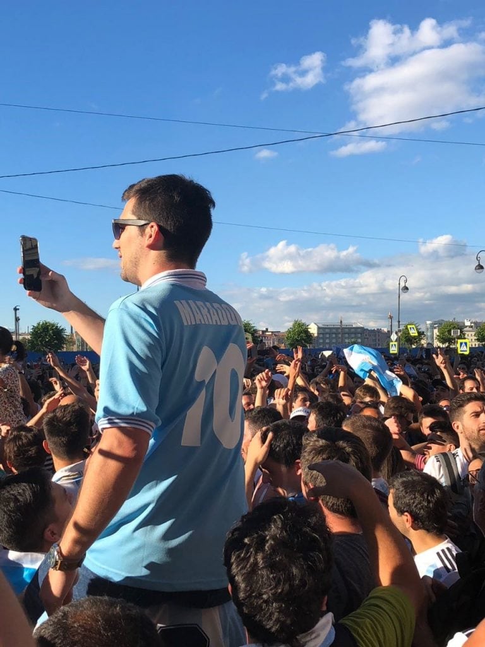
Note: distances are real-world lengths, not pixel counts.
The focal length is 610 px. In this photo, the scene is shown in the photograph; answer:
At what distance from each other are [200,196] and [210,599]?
136cm

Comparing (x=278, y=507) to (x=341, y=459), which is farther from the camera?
(x=341, y=459)

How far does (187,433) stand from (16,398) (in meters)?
4.47

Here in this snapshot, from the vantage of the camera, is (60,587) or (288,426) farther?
(288,426)

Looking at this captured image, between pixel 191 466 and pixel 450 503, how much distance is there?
81.1 inches

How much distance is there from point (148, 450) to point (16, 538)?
1068 millimetres

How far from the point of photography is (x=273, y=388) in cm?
868

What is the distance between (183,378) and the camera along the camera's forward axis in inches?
76.2

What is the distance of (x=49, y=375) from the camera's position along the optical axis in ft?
52.5

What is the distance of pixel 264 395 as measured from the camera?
591cm

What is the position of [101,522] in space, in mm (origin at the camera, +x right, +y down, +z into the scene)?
(-393, 557, 1708)

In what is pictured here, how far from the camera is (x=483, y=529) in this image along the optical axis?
7.32ft

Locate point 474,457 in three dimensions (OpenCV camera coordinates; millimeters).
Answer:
(1740, 1006, 4582)

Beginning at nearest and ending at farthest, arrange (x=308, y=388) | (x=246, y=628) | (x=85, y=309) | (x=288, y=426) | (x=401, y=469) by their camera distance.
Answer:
(x=246, y=628)
(x=85, y=309)
(x=288, y=426)
(x=401, y=469)
(x=308, y=388)

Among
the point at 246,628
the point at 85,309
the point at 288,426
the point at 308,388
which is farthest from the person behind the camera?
the point at 308,388

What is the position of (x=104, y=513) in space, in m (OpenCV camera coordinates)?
(-0.38, 0.53, 1.69)

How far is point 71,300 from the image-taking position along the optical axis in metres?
2.49

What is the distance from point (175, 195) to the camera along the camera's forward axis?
216 centimetres

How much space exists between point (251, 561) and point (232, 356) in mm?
729

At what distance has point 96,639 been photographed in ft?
4.62

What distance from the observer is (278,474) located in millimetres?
3572

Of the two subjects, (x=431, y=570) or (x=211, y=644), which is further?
(x=431, y=570)

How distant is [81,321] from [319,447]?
123 centimetres
